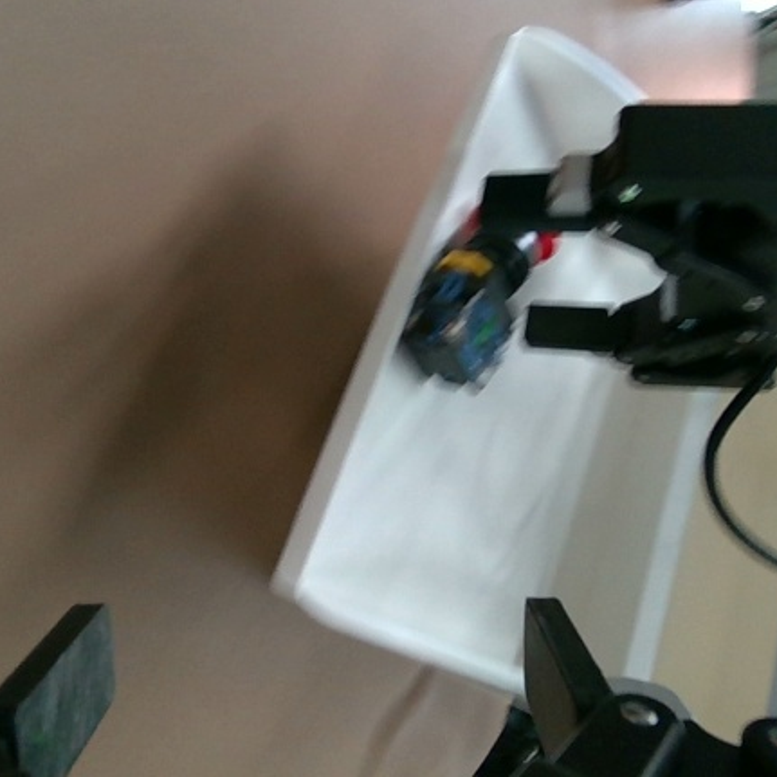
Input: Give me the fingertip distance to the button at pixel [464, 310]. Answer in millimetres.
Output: about 141 mm
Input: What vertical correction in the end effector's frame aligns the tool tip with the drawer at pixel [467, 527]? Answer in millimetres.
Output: 38 mm down
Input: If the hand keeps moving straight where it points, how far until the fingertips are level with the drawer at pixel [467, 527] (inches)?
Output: about 6.8 in
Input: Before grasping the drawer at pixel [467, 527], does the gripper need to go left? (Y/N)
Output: N
